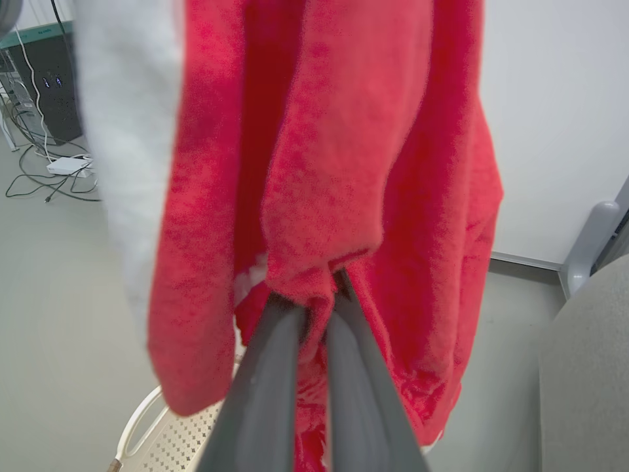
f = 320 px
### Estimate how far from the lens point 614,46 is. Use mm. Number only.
422

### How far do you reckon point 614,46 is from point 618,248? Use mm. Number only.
366

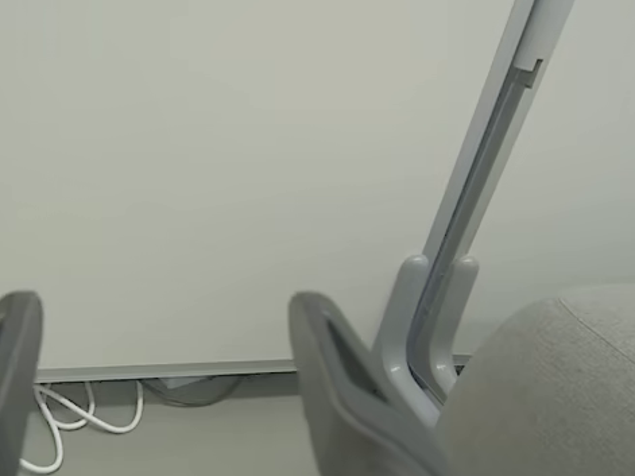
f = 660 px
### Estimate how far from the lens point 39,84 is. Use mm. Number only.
591

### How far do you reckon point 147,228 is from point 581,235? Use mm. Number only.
622

